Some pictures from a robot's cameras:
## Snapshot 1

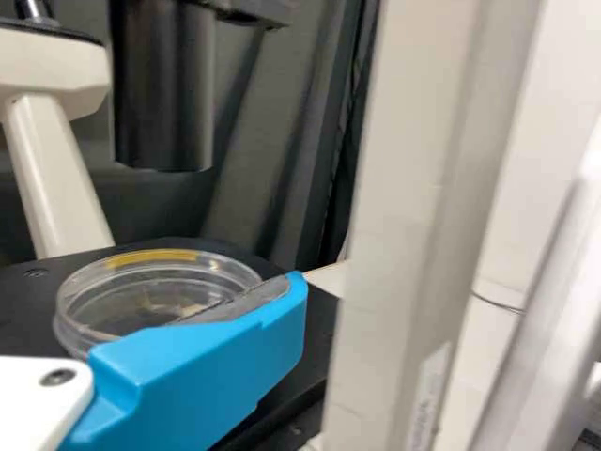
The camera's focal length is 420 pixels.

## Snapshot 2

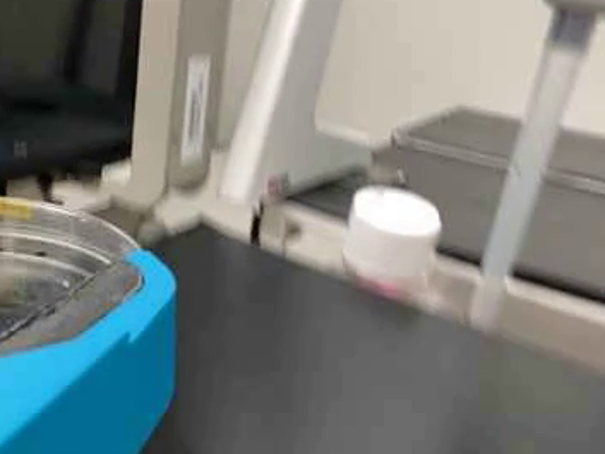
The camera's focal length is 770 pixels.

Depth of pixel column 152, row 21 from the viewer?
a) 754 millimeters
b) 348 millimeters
b)

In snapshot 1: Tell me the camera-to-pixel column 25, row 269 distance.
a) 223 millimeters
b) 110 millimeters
a)

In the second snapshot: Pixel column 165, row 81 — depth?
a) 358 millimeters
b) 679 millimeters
a)

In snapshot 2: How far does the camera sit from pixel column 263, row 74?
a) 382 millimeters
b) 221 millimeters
a)

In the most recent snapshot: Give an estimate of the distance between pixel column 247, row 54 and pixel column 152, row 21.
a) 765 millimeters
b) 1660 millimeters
a)

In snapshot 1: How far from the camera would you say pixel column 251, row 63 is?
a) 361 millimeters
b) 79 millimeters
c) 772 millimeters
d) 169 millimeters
c)

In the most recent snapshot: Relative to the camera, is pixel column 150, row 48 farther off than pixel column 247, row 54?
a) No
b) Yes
a)

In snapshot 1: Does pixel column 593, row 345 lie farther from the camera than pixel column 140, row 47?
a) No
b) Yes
a)

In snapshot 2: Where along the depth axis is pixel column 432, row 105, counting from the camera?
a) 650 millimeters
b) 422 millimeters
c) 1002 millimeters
c)

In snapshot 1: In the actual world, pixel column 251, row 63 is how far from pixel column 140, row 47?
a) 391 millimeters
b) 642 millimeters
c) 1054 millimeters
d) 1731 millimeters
b)

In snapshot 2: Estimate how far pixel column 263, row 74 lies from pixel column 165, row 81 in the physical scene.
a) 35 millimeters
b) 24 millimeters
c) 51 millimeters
c)

